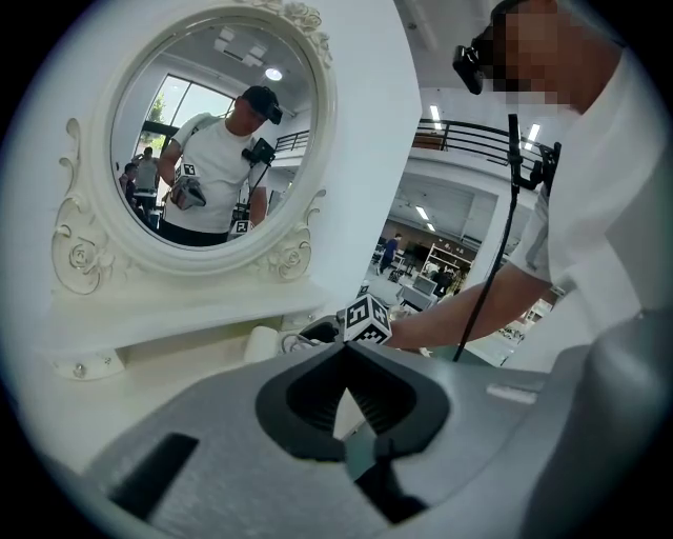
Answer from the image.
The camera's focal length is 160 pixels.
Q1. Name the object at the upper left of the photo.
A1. It is an oval mirror in an ornate frame.

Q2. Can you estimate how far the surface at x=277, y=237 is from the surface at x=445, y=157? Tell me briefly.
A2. I get 326 cm.

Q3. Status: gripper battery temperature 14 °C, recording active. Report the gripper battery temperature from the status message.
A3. 14 °C

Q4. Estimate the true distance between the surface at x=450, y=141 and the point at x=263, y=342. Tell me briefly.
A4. That's roughly 396 cm.

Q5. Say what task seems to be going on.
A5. Handling something at a dressing table with hand-held grippers

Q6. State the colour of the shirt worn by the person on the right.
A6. White

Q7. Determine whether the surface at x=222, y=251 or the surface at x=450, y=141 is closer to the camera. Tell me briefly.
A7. The surface at x=222, y=251 is closest.

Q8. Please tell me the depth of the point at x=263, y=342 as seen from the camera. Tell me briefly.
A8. About 29 cm from the camera.

